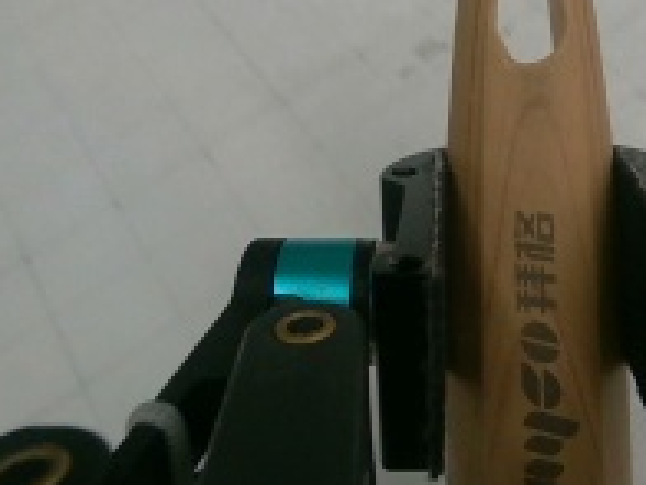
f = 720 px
Q1. Is the wooden handle at <532, 199> less than 0.04 meters out from the lens? (yes/no)
A1. No

Q2. What's the camera depth reading for pixel <31, 24>? Give it in meters. Just the number.
A2. 0.230

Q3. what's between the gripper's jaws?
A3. a wooden handle with dark lettering

Q4. Find the depth of pixel <1, 407>. Give it in meters. Just the number.
A4. 0.168

Q5. How far do you reckon pixel <324, 348> is from the wooden handle at <532, 199>? Give it in meters. Just the number.
A5. 0.031

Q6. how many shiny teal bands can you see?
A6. just one

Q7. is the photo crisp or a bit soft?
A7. a bit soft and blurry

